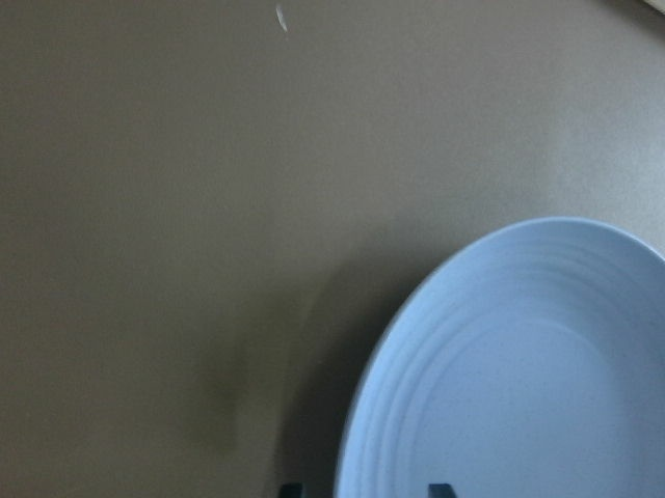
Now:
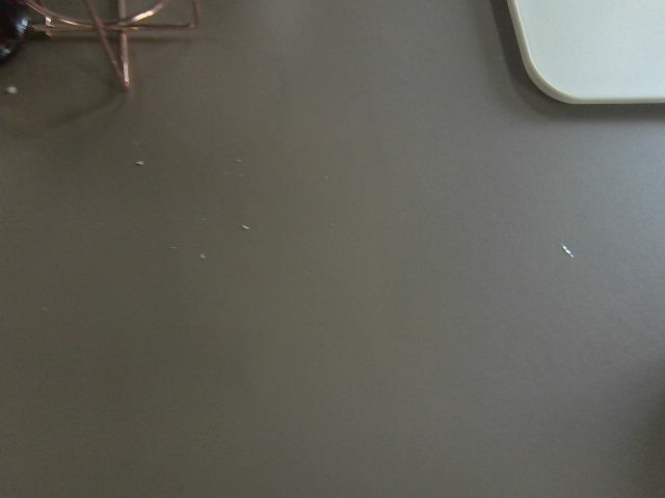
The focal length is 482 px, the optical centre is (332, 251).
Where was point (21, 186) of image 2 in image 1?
out of view
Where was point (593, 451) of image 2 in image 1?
[178, 292]
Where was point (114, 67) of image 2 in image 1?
out of view
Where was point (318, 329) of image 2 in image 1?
out of view
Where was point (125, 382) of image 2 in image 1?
out of view
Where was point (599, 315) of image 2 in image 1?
[291, 124]
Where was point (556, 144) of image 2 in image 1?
out of view
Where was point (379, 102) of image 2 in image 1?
out of view
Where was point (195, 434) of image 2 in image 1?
out of view
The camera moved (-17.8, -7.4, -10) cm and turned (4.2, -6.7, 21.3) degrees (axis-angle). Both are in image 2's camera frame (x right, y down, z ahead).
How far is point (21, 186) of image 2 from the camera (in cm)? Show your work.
Same point in image 1: out of view, so can't triangulate
Depth by eye ≈ 26.0 cm
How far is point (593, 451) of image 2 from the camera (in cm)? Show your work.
Same point in image 1: (178, 292)
Lens distortion: small
Corrected for the turn = (178, 292) rotated by (-4.2, 6.7, -21.3) degrees = (267, 368)
Parallax in x = 267 - 593 = -326 px
Pixels from centre = 267 - 332 = -65 px
Depth = (focal length × move right - pixels from centre × move ahead) / parallax = (482 × (-17.8) - (-65) × (-10)) / (-326) = (-8579.6 - 650) / (-326) = -9229.6 / (-326) = 28.3 cm
